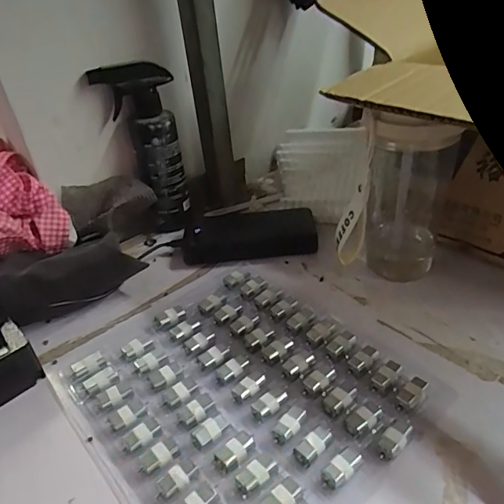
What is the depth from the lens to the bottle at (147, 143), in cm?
56.3
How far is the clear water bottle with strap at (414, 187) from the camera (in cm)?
45.6
